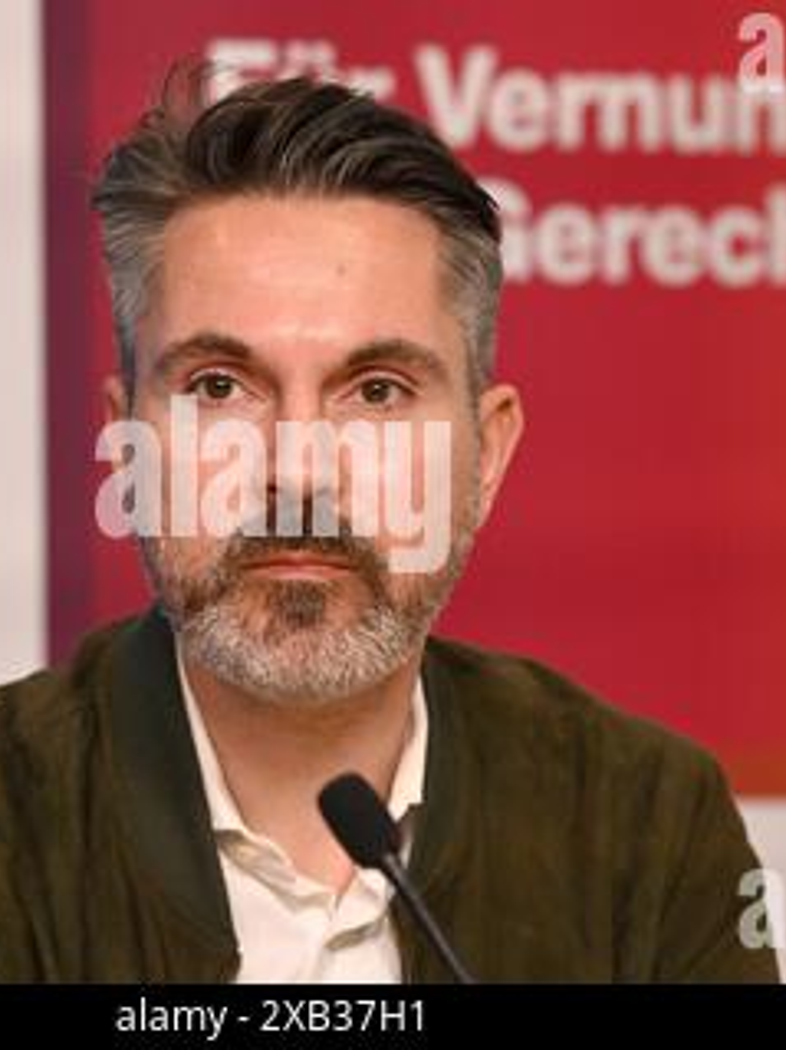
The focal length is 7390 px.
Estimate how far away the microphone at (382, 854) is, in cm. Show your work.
Edges: (334, 777), (464, 983)
True size parallel to the image plane: about 8.6 cm
Apparent size = sqrt((464 - 334)^2 + (983 - 777)^2) = 244 px
Depth = focal length * true size / apparent size = 7390 * 8.6 / 244 = 260.5 cm
